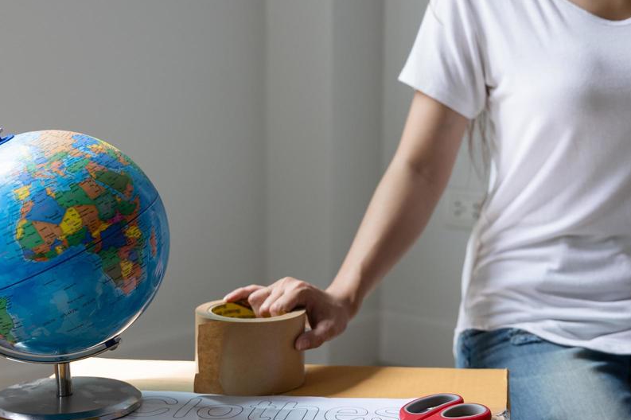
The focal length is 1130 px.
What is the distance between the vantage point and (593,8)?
152 cm

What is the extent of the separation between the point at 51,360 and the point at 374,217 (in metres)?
0.56

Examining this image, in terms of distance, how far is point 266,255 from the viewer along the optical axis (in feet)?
8.85

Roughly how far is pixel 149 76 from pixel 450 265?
79 centimetres

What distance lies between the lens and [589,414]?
4.36ft

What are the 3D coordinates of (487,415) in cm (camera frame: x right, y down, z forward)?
(16, 19, 103)

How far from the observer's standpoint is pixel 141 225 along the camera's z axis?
3.35ft

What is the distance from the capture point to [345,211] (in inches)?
103

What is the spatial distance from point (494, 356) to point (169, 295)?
1107 mm

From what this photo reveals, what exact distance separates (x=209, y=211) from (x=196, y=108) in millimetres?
231

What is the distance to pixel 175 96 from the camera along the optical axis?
2440 mm

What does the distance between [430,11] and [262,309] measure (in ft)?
1.96

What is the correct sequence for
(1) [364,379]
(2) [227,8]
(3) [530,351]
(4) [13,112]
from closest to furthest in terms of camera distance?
(1) [364,379] < (3) [530,351] < (4) [13,112] < (2) [227,8]

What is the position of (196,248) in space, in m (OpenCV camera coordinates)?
(-0.26, 0.09, 2.51)

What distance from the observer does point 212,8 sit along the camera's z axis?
8.21 ft

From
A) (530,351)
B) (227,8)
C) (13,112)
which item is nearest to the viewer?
(530,351)

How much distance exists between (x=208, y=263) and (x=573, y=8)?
4.09 ft

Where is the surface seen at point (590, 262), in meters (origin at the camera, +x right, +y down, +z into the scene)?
(0.37, 0.07, 1.49)

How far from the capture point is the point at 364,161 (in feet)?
8.67

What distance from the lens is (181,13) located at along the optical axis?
8.00 feet

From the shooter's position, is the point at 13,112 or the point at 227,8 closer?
the point at 13,112

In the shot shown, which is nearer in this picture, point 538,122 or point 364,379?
point 364,379

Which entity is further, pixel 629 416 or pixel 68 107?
pixel 68 107
